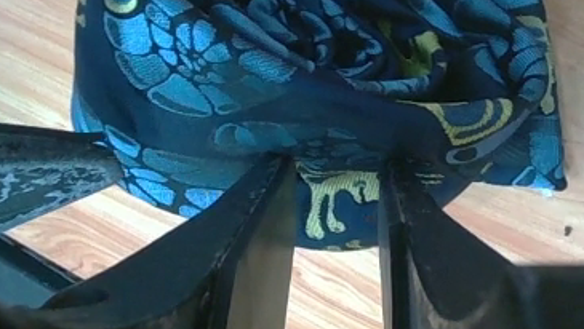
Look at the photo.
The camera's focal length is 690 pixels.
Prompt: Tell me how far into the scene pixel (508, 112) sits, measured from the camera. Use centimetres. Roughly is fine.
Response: around 12 cm

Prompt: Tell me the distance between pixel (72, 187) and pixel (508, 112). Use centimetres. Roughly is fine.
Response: around 8 cm

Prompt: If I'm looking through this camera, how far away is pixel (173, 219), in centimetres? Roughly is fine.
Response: around 26 cm

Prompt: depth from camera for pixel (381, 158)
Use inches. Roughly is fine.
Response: around 5 in

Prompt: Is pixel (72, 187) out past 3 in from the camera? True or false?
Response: true

